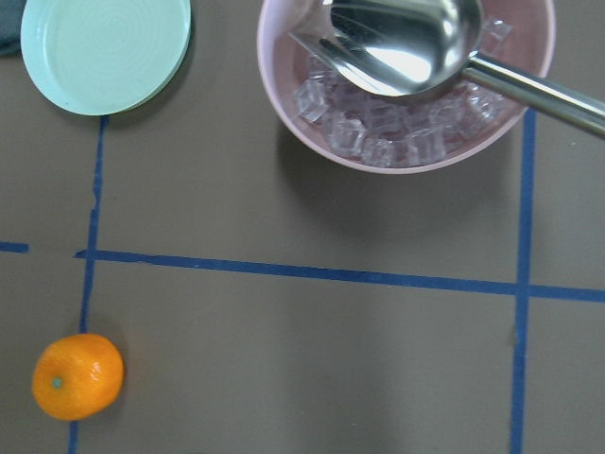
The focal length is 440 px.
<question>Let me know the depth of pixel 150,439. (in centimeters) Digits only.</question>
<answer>41.6</answer>
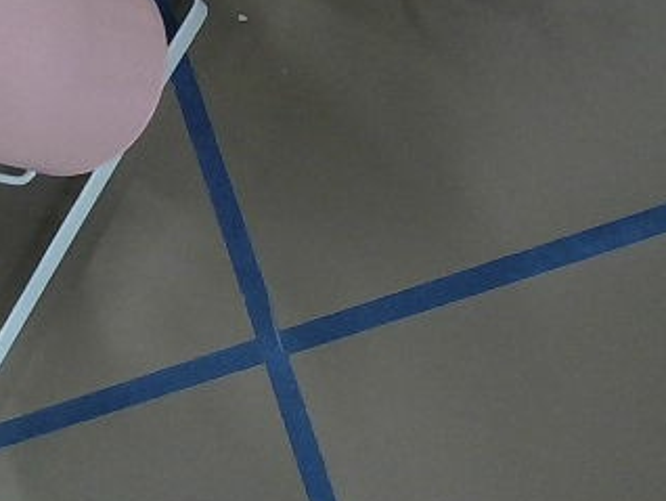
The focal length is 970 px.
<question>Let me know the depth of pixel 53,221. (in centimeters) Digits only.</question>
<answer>38.6</answer>
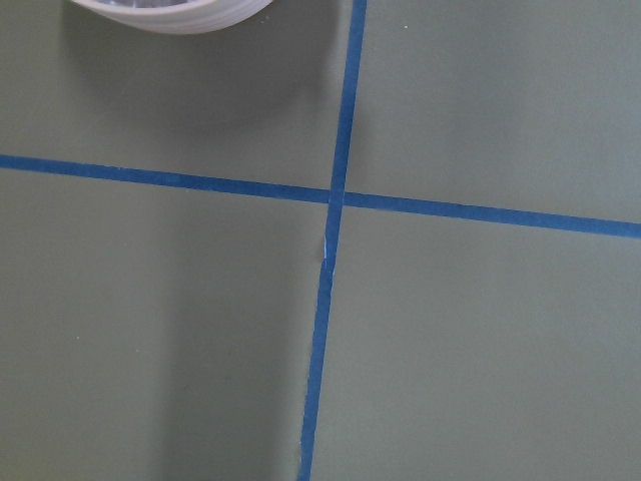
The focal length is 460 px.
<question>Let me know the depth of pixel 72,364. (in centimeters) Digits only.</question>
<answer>34.7</answer>
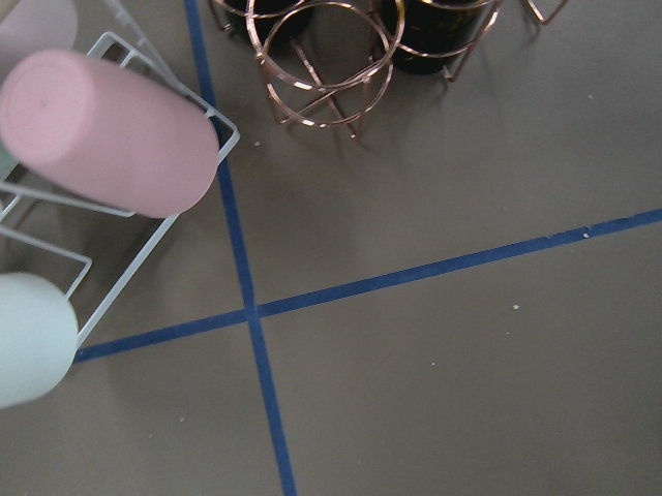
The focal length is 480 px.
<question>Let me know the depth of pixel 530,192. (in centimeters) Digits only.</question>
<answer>37.6</answer>
